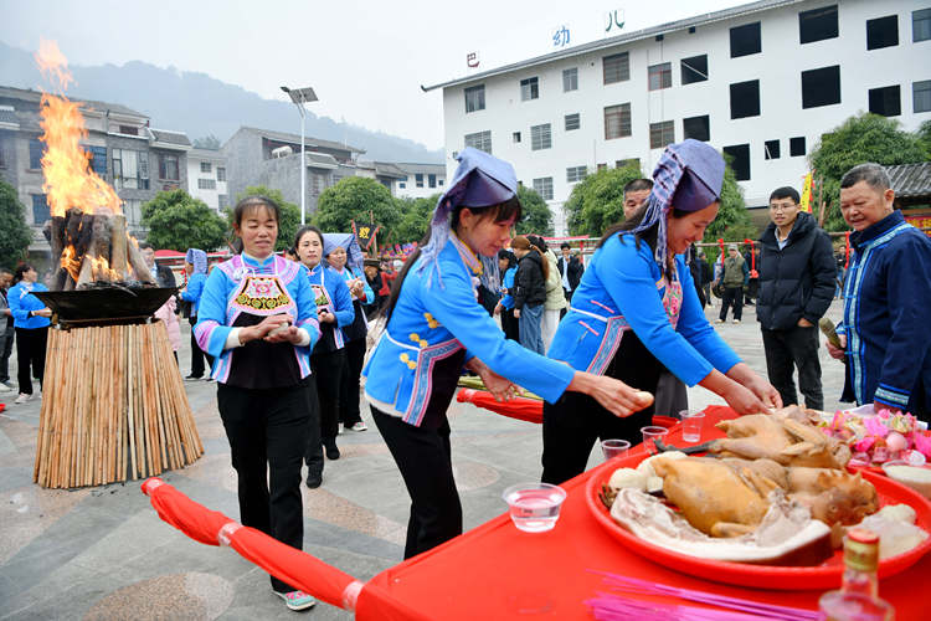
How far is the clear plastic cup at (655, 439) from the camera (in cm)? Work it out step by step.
Edge pixels: (654, 425), (654, 453)
Actual size: about 9.8 cm
Size in the image = 453 - 425 = 28 px
Focal length: about 590 px
Distance from the camera = focal length * actual size / size in the image = 590 * 9.8 / 28 = 206.5 cm
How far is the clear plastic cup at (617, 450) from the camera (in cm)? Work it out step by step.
Edge pixels: (601, 447), (630, 447)
Actual size: about 10.1 cm
Size in the image = 630 - 601 = 29 px
Distance from the camera = focal length * actual size / size in the image = 590 * 10.1 / 29 = 205.5 cm
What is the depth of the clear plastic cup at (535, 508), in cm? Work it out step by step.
Edge pixels: (503, 497), (566, 497)
Actual size: about 15.1 cm
Size in the image = 566 - 503 = 63 px
Distance from the camera = focal length * actual size / size in the image = 590 * 15.1 / 63 = 141.4 cm
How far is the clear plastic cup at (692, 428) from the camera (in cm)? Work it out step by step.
Edge pixels: (692, 410), (692, 443)
Actual size: about 12.3 cm
Size in the image = 443 - 410 = 33 px
Distance from the camera = focal length * actual size / size in the image = 590 * 12.3 / 33 = 219.9 cm
